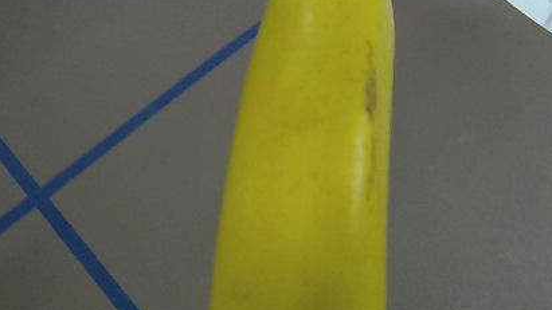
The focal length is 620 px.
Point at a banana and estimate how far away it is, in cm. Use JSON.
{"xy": [298, 298], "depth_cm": 10.9}
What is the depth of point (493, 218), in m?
0.43
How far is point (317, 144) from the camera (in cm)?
12.1
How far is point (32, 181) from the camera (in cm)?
43.0
